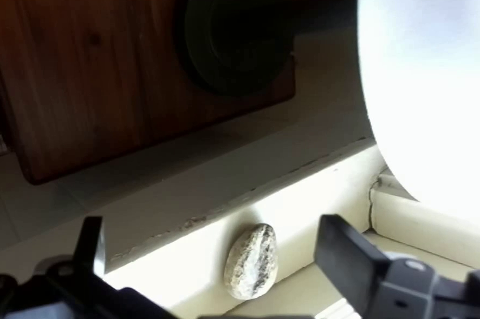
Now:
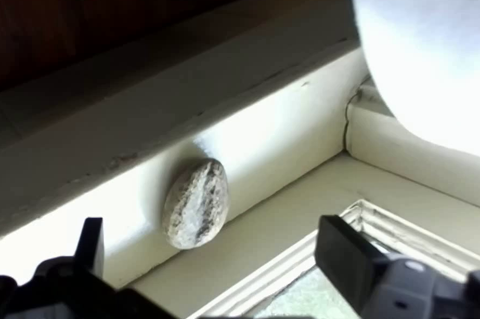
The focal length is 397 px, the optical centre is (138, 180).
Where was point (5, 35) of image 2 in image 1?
[88, 128]
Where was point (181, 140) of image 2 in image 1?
[239, 209]
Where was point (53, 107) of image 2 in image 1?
[112, 188]
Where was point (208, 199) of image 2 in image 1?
[264, 256]
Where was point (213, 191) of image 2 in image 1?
[267, 249]
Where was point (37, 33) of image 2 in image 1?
[112, 127]
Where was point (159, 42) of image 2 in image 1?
[200, 138]
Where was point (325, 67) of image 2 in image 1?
[350, 158]
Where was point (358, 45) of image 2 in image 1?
[374, 143]
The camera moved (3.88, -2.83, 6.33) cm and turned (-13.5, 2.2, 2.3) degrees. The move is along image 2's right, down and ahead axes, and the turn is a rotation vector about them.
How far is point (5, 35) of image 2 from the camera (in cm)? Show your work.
Same point in image 1: (88, 128)
Lens distortion: small
Corrected for the turn = (88, 128) rotated by (13.5, -2.2, -2.3) degrees = (65, 30)
Shift in x = 65 - 5 = 60 px
Pixels from centre = 65 - 138 = -73 px
Depth = (focal length · move right - pixels from centre · move ahead) / shift = (397 · 3.88 - (-73) · 6.33) / 60 = (1540.36 - (-462.09)) / 60 = 2002.45 / 60 = 33.4 cm
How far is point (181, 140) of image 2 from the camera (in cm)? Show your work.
Same point in image 1: (239, 209)
Lens distortion: small
Corrected for the turn = (239, 209) rotated by (13.5, -2.2, -2.3) degrees = (223, 111)
Shift in x = 223 - 181 = 42 px
Pixels from centre = 223 - 138 = 85 px
Depth = (focal length · move right - pixels from centre · move ahead) / shift = (397 · 3.88 - 85 · 6.33) / 42 = (1540.36 - 538.05) / 42 = 1002.31 / 42 = 23.9 cm
